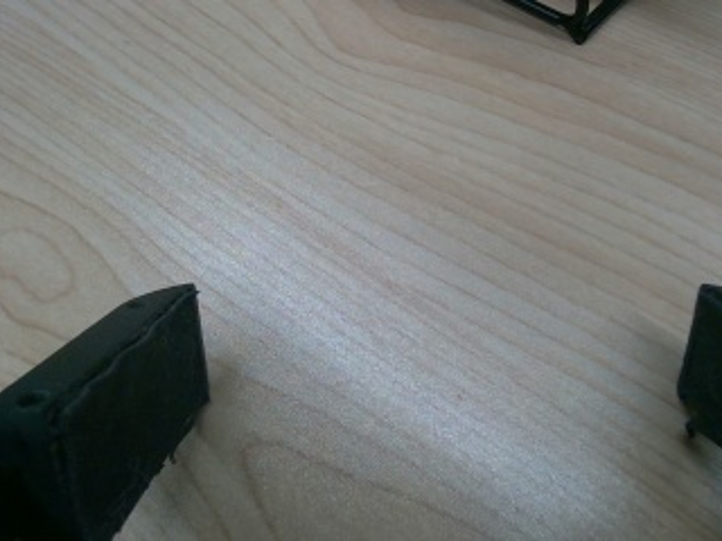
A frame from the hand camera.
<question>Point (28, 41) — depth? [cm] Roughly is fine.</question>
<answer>Maybe 15 cm.</answer>
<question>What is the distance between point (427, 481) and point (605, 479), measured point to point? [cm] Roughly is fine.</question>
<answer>Around 3 cm, point to point.</answer>
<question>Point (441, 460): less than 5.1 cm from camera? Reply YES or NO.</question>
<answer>NO</answer>
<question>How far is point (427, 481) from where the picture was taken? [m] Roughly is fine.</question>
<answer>About 0.09 m.</answer>
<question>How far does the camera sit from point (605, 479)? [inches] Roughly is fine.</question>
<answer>Estimated at 3 in.</answer>
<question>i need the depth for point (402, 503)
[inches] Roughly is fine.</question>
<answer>3 in.</answer>
